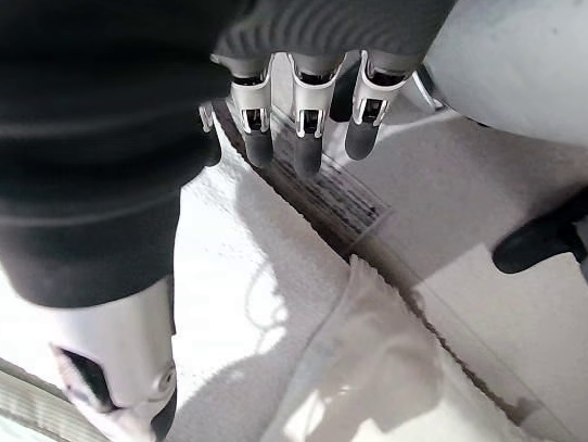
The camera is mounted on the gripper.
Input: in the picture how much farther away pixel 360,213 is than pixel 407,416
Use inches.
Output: 7.2 inches.
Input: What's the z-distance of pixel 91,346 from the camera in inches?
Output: 2.5 inches.
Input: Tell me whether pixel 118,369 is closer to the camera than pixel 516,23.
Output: Yep.
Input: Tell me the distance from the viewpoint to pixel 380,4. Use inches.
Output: 3.0 inches.
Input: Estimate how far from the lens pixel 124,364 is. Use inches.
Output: 2.7 inches.
